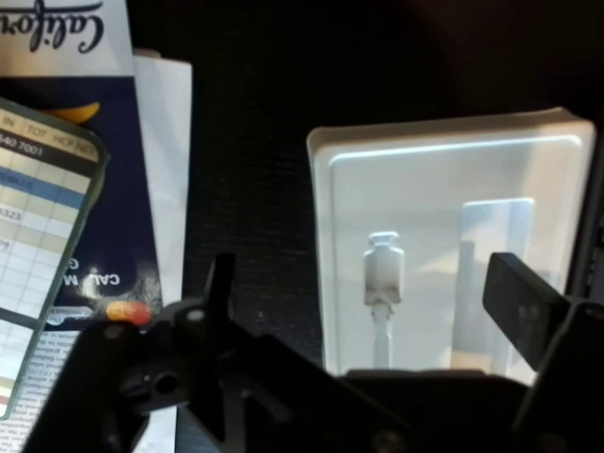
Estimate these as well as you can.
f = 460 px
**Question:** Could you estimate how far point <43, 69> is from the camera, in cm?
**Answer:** 14.9 centimetres.

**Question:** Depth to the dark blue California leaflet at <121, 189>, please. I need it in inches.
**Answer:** Approximately 6.6 inches.

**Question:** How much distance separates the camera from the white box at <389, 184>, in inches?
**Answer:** Estimated at 6.3 inches.

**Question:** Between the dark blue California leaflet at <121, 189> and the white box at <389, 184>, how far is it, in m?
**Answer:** ~0.097 metres

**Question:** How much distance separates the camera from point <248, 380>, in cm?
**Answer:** Looks like 8.7 centimetres.

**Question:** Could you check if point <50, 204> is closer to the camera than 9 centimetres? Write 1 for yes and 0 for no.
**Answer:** 0

